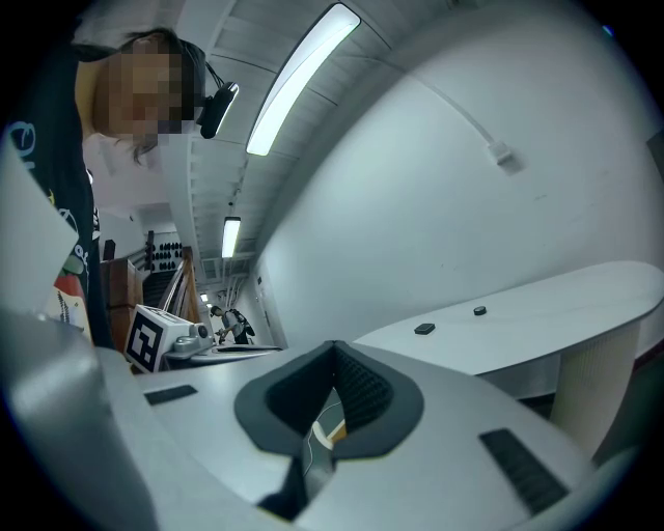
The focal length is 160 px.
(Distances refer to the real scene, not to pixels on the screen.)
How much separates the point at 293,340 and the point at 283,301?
2.179 ft

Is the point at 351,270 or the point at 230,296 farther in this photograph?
the point at 230,296

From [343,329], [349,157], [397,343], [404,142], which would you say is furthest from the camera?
[343,329]

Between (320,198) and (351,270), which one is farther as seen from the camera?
(320,198)

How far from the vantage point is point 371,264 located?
3.576 feet

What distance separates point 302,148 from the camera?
1.565 metres

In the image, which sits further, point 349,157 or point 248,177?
point 248,177

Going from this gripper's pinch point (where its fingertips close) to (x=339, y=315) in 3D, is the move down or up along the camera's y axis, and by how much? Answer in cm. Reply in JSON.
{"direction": "down", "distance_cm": 42.8}

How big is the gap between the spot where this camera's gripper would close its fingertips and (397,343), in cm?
59.0

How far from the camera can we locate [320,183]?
4.653 ft

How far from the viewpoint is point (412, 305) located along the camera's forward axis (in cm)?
88.7

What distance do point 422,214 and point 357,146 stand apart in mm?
753

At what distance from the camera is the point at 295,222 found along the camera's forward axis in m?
1.840

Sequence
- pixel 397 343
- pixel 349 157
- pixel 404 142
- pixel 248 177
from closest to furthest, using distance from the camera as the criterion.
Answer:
pixel 397 343, pixel 404 142, pixel 349 157, pixel 248 177

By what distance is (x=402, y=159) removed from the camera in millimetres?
816

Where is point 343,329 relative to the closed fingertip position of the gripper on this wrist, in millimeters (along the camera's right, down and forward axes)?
(96, 552, 1277)

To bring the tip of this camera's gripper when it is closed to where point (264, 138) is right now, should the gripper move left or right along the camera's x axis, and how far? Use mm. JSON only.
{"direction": "left", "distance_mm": 548}

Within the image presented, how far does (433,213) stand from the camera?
743 mm

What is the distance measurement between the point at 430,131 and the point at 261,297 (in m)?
3.744

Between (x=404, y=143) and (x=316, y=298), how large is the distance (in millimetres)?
1552

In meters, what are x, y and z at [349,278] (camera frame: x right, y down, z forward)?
(0.121, 0.117, 1.270)

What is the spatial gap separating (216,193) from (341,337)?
2357 millimetres

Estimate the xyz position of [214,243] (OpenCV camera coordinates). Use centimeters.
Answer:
(-242.2, -42.5, 267.8)

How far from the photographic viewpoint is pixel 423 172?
0.738 meters

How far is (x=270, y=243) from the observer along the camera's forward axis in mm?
2531

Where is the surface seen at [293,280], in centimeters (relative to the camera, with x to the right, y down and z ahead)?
(-55.0, 21.8, 202.9)

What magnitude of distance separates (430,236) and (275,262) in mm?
2233
